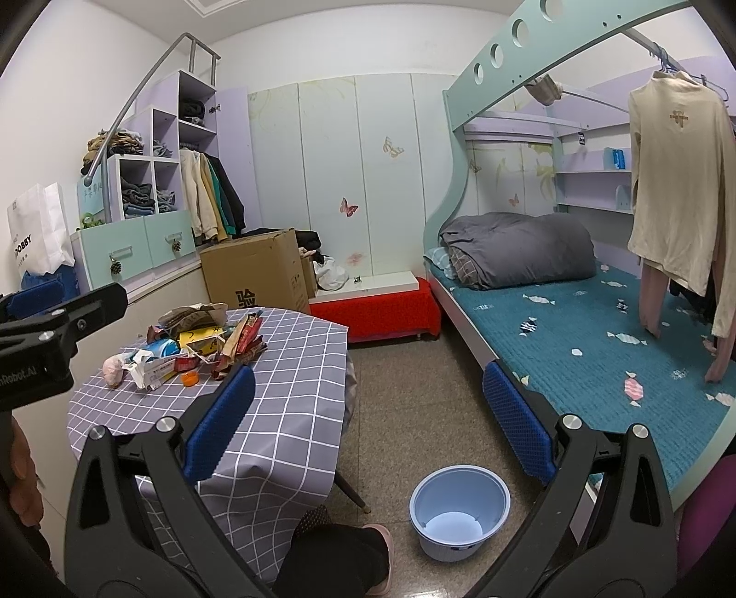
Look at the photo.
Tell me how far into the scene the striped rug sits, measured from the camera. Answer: I can't answer that: there isn't a striped rug in the photo.
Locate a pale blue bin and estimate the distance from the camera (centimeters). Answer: (x=460, y=511), 65 cm
